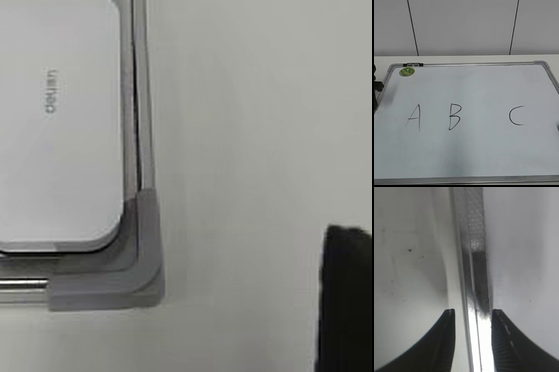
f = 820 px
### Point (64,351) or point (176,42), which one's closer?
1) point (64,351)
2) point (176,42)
1

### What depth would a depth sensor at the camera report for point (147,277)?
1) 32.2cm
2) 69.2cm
1

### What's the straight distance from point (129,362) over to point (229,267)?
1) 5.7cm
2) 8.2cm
1

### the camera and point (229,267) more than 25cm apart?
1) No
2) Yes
2

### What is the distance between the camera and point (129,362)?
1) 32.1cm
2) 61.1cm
1

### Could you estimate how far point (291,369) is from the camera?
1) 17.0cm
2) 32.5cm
2

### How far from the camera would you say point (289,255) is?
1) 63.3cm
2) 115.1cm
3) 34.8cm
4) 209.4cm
3

